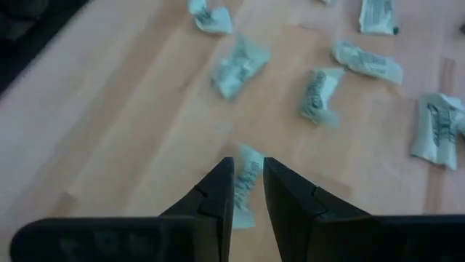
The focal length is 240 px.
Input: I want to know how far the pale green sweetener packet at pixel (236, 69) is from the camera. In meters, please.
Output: Somewhere near 0.187 meters.
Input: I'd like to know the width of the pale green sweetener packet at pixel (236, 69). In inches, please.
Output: 1.0 inches wide.
